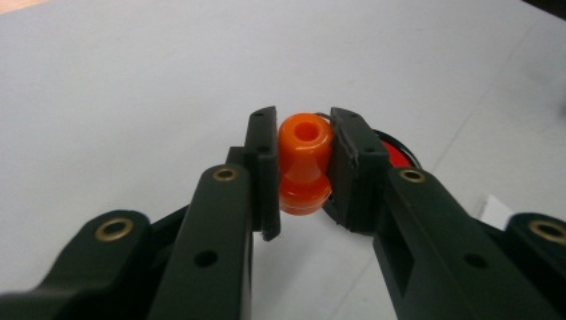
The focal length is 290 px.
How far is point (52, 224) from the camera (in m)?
0.136
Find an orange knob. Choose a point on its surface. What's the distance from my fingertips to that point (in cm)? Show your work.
Where the fingertips would meet: pixel (295, 147), depth ~ 10.8 cm
Orange knob: pixel (305, 130), depth ~ 10.4 cm
Ahead = object depth - fingertip depth = 10.4 - 10.8 = -0.4 cm
Right of the fingertips ~ 0.3 cm
Down from the fingertips ~ -0.6 cm
Straight-line distance = sqrt(ahead**2 + right**2 + down**2) = sqrt((-0.4)**2 + 0.3**2 + (-0.6)**2) = 0.8 cm
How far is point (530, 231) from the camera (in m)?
0.060
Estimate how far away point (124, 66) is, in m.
0.198
